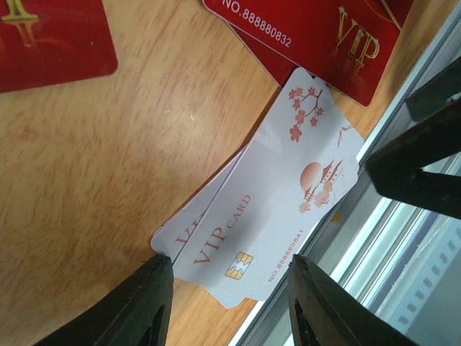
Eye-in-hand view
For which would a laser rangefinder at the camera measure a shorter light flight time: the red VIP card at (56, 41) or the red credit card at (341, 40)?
the red VIP card

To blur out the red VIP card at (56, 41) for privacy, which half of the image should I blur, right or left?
left

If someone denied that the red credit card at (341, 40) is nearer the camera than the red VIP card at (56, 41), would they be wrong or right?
right

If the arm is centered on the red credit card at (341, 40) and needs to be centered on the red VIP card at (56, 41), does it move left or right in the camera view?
left

